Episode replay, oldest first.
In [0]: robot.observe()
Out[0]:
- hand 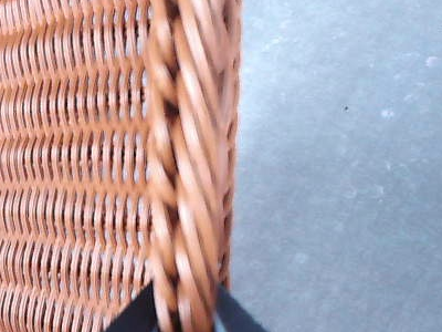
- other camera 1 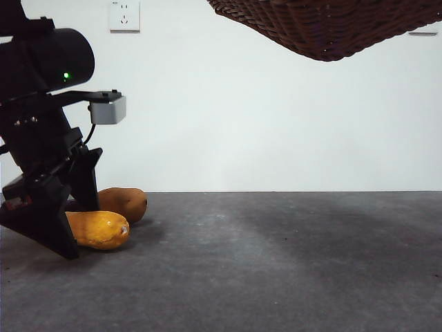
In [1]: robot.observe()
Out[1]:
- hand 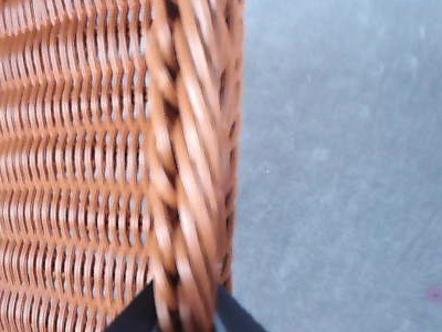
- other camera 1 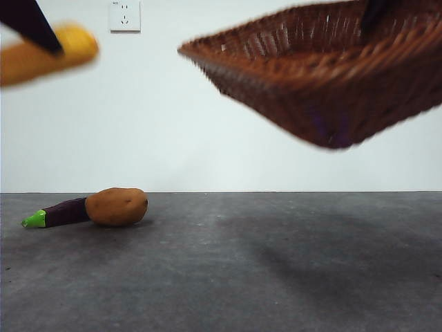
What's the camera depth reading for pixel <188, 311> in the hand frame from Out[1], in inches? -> Its depth is about 3.7 in.
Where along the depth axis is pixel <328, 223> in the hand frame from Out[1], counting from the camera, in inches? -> It's about 14.3 in away.
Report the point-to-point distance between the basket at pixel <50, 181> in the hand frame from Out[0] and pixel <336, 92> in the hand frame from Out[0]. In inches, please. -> Looks like 15.8 in.
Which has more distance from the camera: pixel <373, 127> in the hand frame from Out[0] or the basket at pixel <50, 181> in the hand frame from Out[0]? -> That would be pixel <373, 127> in the hand frame from Out[0].
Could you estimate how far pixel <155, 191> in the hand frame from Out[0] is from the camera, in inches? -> Estimated at 3.7 in.
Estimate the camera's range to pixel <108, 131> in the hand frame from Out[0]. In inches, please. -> I'd estimate 7.2 in.
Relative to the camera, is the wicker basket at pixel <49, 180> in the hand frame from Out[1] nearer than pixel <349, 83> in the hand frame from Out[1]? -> Yes.
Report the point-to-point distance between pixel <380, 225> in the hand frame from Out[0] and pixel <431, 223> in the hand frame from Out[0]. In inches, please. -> About 1.7 in, straight-line.
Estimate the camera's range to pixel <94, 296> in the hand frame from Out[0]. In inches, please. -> Roughly 7.0 in from the viewpoint.
